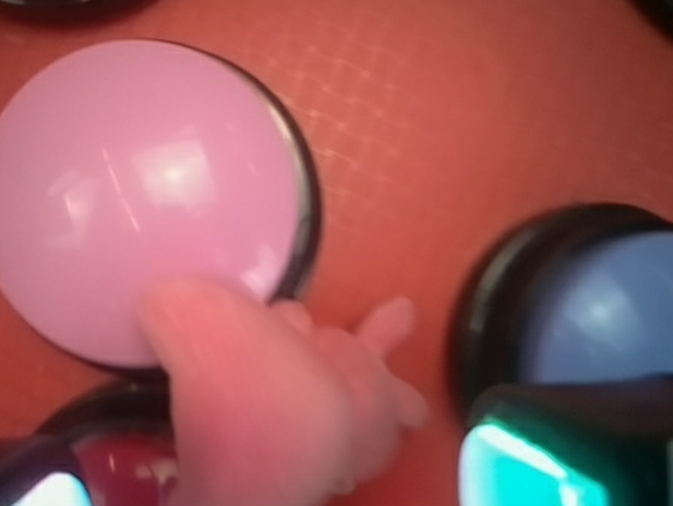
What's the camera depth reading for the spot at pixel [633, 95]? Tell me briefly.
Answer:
Looks like 15.6 cm.
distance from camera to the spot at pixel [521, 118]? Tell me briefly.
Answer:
14.9 cm.
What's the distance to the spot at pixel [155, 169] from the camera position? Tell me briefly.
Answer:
It's about 9.9 cm away.
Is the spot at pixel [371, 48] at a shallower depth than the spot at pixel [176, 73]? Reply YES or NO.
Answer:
NO
